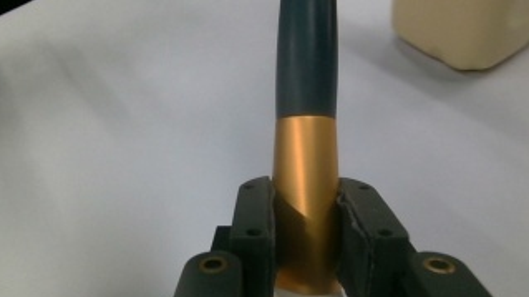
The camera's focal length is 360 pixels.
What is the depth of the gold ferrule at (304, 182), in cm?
8.0
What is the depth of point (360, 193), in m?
0.084
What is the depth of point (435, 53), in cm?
22.9
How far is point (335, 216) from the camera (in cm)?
8.2
